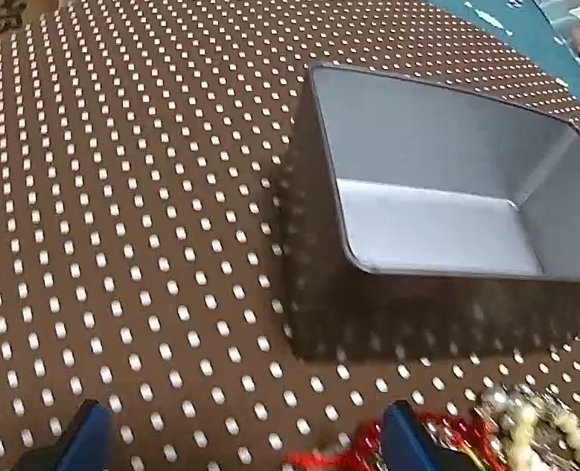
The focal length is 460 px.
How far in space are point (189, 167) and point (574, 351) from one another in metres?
0.217

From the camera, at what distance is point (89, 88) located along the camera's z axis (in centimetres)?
24.1

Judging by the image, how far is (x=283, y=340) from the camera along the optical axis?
6.85 inches

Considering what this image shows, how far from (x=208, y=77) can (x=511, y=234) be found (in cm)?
19.6

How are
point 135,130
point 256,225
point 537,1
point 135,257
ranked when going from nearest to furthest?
point 135,257 < point 256,225 < point 135,130 < point 537,1

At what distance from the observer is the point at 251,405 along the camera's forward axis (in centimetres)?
15.6

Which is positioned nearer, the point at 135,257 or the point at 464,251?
the point at 135,257

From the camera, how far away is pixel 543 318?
0.155 meters

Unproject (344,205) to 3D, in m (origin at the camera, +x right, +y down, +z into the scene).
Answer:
(0.026, -0.014, 0.216)

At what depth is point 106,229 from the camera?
18.8cm

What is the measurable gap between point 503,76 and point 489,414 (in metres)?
0.299

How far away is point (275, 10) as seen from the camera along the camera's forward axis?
332 mm

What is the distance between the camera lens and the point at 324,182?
14.0cm

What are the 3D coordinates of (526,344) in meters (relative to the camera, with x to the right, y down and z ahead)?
(0.107, 0.045, 0.180)

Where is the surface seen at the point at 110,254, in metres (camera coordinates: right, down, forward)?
(-0.075, 0.007, 0.181)

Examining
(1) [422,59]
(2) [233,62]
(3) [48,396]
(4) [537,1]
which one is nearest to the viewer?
(3) [48,396]

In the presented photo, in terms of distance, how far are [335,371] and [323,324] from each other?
0.115 feet

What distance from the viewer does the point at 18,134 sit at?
212 millimetres

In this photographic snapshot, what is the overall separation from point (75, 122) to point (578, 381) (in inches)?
11.64

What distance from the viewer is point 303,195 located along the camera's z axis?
16.5 centimetres

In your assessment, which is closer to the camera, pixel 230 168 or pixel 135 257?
pixel 135 257

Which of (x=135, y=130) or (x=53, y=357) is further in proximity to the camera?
(x=135, y=130)

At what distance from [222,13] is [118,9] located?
0.080m
